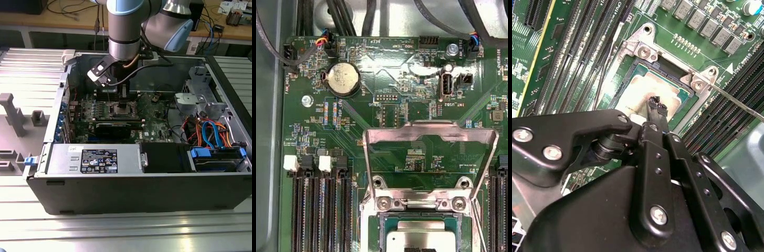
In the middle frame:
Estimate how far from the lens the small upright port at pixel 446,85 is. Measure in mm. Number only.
166
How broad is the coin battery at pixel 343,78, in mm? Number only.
22
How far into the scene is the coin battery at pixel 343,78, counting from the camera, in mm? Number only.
172
